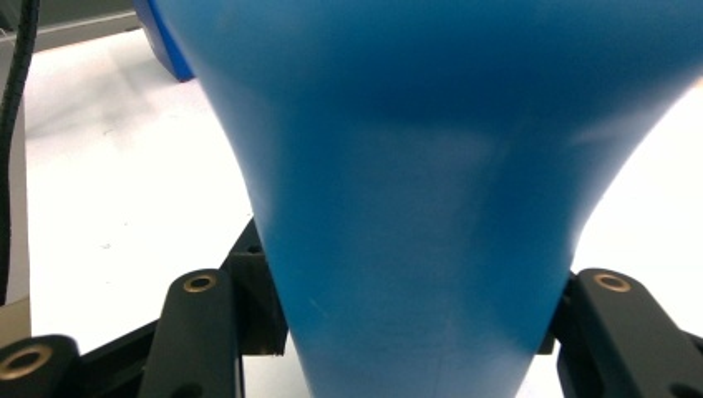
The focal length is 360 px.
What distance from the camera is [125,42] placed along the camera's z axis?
494 mm

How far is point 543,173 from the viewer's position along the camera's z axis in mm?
43

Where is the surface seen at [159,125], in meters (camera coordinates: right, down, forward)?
(-0.172, -0.066, 0.322)

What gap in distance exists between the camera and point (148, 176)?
0.880 feet

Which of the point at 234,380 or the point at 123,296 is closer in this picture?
the point at 234,380

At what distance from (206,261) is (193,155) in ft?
0.372

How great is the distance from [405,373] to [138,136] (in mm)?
321

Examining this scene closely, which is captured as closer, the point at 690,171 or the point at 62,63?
the point at 690,171

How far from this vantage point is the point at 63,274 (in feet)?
0.677

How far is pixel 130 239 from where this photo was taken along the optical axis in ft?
0.732

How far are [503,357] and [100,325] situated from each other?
194 mm

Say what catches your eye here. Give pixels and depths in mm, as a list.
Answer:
- blue bottle (423, 191): 44 mm

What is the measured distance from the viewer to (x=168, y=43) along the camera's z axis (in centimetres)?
35.5

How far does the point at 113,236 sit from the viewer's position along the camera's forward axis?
0.225 metres

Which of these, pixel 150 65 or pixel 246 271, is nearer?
pixel 246 271

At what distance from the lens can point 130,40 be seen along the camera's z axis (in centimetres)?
50.2

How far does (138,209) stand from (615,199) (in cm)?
30.9

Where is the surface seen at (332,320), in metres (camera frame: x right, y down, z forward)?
(-0.003, 0.022, 0.064)
